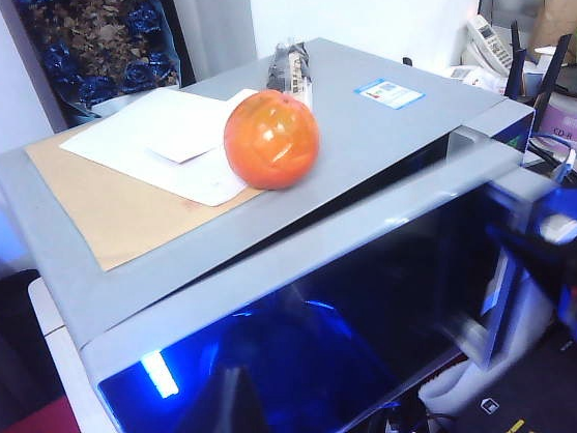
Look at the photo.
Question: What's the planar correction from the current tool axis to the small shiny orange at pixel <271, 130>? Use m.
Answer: right by 0.003 / down by 0.053

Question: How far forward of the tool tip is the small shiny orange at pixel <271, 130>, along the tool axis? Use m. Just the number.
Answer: 0.258

